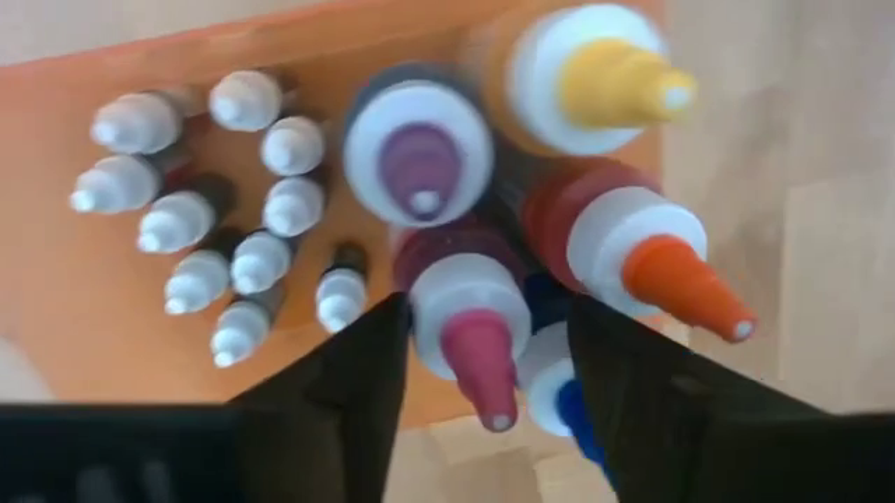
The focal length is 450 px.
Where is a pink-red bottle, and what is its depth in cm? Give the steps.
Location: (457, 267)
Edges: (414, 337), (529, 315)
Apparent span = √((529 - 414)² + (337 - 315)²) = 117 px
Real span ≈ 2.6 cm
Depth = focal length · real span / apparent span = 450 · 2.6 / 117 = 10.0 cm
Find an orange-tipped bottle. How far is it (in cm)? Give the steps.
Location: (669, 280)
Edges: (678, 318), (705, 263)
Apparent span = √((705 - 678)² + (318 - 263)²) = 61 px
Real span ≈ 1.2 cm
Depth = focal length · real span / apparent span = 450 · 1.2 / 61 = 8.9 cm
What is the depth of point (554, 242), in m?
0.108
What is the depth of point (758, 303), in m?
0.225
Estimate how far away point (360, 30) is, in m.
0.161
